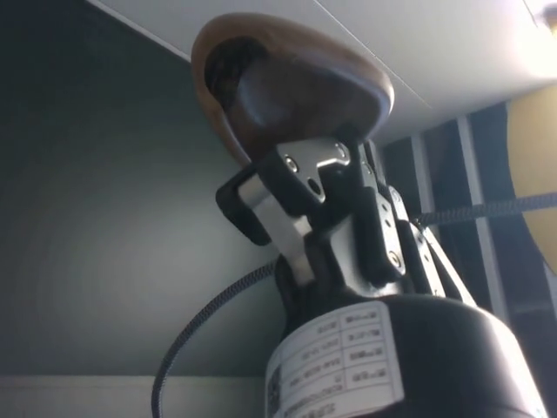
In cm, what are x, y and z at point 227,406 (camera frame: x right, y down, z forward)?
(-13.5, 48.2, 136.5)

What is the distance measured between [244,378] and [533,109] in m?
1.29

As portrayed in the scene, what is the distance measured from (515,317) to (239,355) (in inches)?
38.62

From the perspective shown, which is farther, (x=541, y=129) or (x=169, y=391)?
(x=541, y=129)

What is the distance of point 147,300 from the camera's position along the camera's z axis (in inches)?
48.26

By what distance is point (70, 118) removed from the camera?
1.19 meters

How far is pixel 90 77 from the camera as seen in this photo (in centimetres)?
126.6

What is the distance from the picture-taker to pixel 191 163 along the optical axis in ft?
4.80

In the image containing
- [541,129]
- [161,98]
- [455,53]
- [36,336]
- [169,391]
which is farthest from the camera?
[541,129]

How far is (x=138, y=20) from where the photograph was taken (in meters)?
1.41

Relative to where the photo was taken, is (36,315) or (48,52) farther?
(48,52)

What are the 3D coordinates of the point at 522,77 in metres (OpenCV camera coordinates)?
(0.784, -0.457, 1.727)

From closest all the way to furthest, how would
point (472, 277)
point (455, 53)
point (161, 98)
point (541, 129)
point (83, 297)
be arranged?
point (83, 297) < point (161, 98) < point (455, 53) < point (541, 129) < point (472, 277)

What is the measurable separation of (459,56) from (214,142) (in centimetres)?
78.1

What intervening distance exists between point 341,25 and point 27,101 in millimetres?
815

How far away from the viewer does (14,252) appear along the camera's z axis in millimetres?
1008

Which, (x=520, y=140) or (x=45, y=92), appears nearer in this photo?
(x=45, y=92)

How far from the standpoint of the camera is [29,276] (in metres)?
1.02

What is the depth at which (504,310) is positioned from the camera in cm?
183.8

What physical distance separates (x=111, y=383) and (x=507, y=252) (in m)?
1.37

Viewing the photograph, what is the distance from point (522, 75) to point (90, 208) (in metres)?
1.39

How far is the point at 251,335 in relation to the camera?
4.919 feet

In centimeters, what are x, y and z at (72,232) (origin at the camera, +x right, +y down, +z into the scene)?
(-43.5, 3.0, 111.8)
